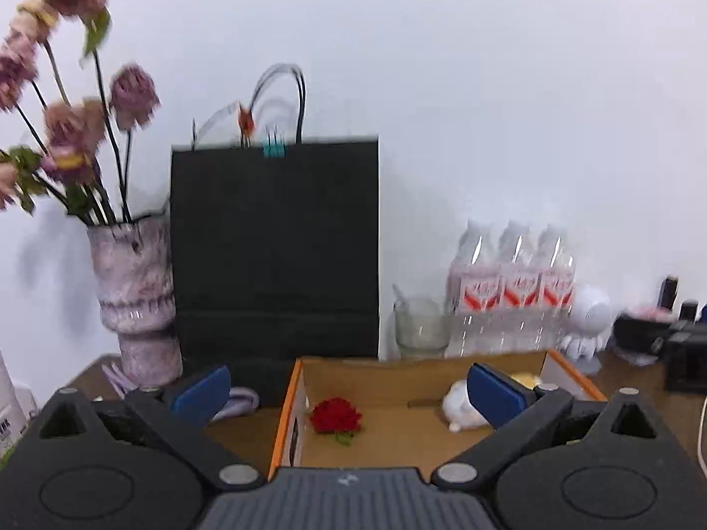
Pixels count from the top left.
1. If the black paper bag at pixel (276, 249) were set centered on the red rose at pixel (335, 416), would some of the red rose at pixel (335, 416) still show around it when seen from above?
No
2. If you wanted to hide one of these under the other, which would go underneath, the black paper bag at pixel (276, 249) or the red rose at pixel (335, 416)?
The red rose
